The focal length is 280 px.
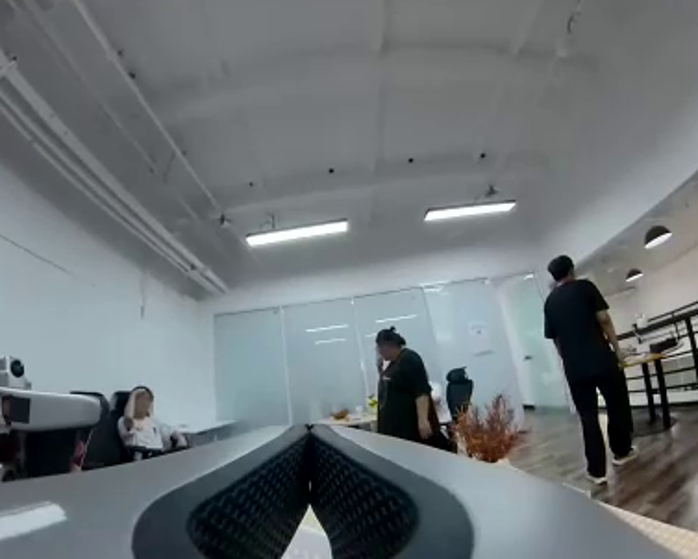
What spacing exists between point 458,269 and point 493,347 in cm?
128.8

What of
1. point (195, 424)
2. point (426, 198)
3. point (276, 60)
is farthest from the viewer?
point (426, 198)

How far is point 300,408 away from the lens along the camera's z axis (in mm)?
3593

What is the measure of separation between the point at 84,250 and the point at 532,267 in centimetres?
602.6

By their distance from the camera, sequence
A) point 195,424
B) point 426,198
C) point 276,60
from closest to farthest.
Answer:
1. point 276,60
2. point 195,424
3. point 426,198

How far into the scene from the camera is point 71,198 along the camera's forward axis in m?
1.82

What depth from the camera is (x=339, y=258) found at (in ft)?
14.45

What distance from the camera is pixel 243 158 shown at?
3.00 meters

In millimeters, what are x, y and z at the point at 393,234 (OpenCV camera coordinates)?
(734, -740, 4560)

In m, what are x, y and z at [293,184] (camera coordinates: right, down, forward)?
(-0.714, -1.263, 3.520)

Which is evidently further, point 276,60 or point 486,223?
point 486,223

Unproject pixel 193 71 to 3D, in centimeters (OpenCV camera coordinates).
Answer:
(-133.7, -189.0, 192.1)

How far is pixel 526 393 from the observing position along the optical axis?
4.02 m

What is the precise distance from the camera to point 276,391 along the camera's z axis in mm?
3667

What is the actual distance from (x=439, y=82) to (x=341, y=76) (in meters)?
1.05

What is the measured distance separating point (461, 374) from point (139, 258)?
387.4cm

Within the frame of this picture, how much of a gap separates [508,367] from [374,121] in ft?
12.38

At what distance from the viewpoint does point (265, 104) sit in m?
2.44

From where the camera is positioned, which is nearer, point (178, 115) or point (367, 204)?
point (178, 115)

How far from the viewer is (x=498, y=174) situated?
3.66 meters

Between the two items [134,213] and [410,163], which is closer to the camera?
[134,213]

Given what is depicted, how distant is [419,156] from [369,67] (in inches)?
59.14

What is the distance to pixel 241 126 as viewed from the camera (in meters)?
2.61
